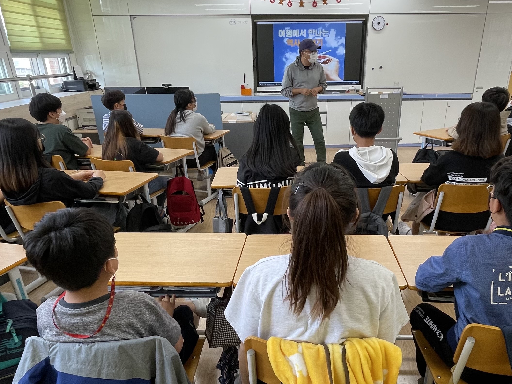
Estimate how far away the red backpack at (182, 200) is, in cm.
298.8
